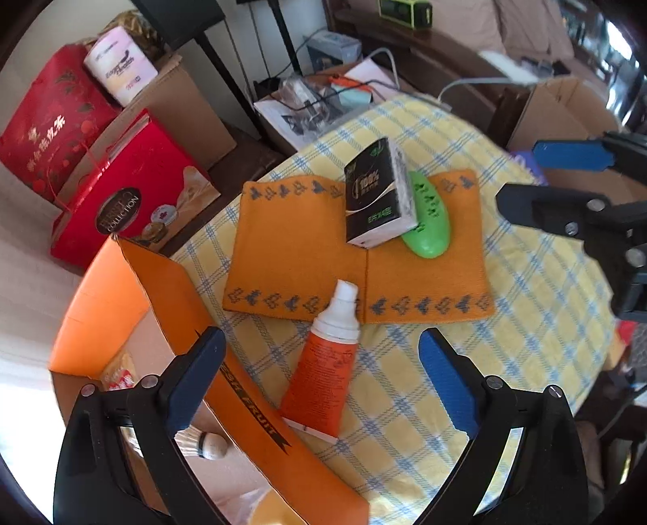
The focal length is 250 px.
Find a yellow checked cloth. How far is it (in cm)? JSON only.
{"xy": [526, 290], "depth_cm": 16.4}
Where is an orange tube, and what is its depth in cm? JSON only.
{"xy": [324, 379], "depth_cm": 15.7}
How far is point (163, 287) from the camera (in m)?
0.154
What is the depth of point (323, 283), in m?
0.194
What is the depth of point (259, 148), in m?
0.513
